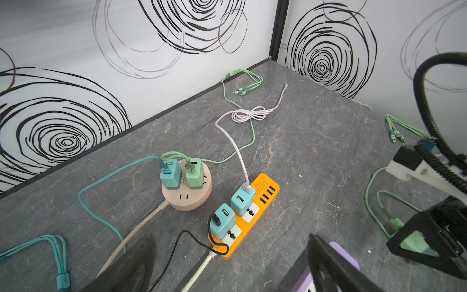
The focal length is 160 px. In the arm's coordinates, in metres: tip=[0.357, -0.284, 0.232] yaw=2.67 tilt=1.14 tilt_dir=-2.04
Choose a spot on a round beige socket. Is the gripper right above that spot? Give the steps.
Round beige socket: at (185, 199)
Where the gripper would land: (229, 271)
Gap right in the image: about -0.084 m
Gap up in the image: about 0.104 m
Image right, in the arm's axes = (cos(yaw), sin(yaw)) = (cos(2.67), sin(2.67)) = (-0.891, 0.454)
Image up, in the arm's axes = (-sin(yaw), cos(yaw)) = (-0.454, -0.891)
Move = gap right * image right + gap up * image up = -0.084 * (-0.891, 0.454) + 0.104 * (-0.454, -0.891) = (0.028, -0.131) m
Target = tip + move = (0.357, -0.284) + (0.028, -0.131) = (0.385, -0.415) m
Distance to move = sqrt(0.028^2 + (-0.131)^2) = 0.134 m
Lined up (within 0.02 m)? 0.134 >= 0.02, so no
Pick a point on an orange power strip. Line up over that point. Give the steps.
Orange power strip: at (266, 187)
Where the gripper would land: (229, 271)
Gap right in the image: about 0.074 m
Gap up in the image: about 0.124 m
Image right, in the arm's axes = (cos(yaw), sin(yaw)) = (cos(2.67), sin(2.67)) = (-0.891, 0.454)
Image up, in the arm's axes = (-sin(yaw), cos(yaw)) = (-0.454, -0.891)
Move = gap right * image right + gap up * image up = 0.074 * (-0.891, 0.454) + 0.124 * (-0.454, -0.891) = (-0.122, -0.077) m
Target = tip + move = (0.357, -0.284) + (-0.122, -0.077) = (0.235, -0.361) m
Distance to move = sqrt((-0.122)^2 + (-0.077)^2) = 0.144 m
Lined up before moving (within 0.02 m)? 0.144 >= 0.02, so no
